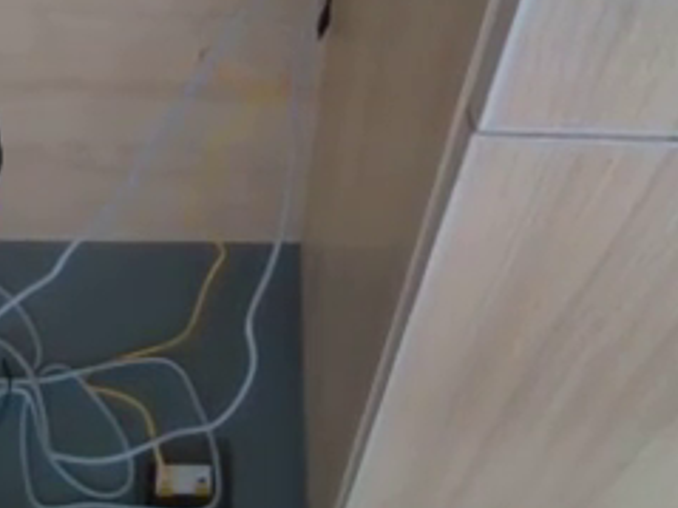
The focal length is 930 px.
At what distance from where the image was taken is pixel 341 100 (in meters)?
0.858

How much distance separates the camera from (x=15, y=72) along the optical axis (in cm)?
103.0

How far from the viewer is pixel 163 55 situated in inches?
40.26

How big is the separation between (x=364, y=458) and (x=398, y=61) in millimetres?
321

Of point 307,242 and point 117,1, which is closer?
point 117,1

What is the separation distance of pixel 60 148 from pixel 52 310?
0.749 feet

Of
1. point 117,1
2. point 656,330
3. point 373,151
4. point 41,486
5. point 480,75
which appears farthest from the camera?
point 41,486

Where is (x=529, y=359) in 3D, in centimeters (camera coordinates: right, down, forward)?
(11.9, 6.5, 61.0)

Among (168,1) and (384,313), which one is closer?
(384,313)

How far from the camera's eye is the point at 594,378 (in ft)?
2.098

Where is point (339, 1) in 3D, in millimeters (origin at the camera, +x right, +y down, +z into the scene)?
(1, -239, 883)

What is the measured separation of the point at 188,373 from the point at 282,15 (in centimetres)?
48.3

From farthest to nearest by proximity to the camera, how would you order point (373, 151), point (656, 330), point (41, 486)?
point (41, 486), point (373, 151), point (656, 330)

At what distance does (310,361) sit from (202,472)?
187mm

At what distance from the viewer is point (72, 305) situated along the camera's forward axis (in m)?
1.248

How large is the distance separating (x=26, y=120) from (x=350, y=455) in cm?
58.2

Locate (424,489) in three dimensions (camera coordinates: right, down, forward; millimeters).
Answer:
(71, 194, 812)

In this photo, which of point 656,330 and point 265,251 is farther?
point 265,251

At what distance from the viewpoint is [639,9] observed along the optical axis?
0.372 metres

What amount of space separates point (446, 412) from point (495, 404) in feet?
0.111

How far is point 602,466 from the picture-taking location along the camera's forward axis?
30.80 inches

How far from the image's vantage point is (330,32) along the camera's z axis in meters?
0.959

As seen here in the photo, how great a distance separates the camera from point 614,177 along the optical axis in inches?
17.87
